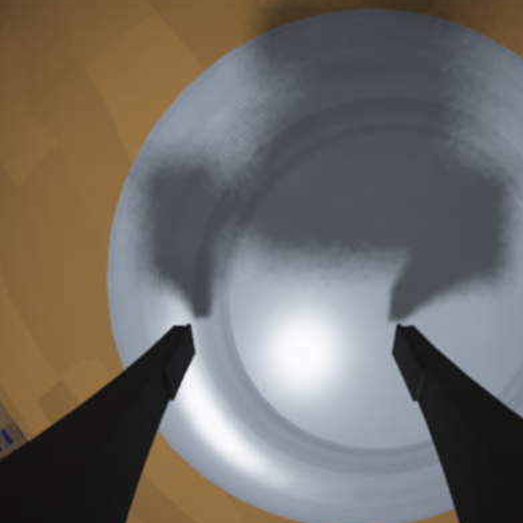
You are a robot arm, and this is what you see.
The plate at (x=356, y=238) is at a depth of 11.3 centimeters.
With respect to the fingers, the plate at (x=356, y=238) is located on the right.
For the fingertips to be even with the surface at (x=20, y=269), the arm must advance 3.5 centimeters.
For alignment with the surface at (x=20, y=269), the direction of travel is left.
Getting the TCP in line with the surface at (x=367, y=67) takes 2.5 centimeters to the right and 8.9 centimeters up.
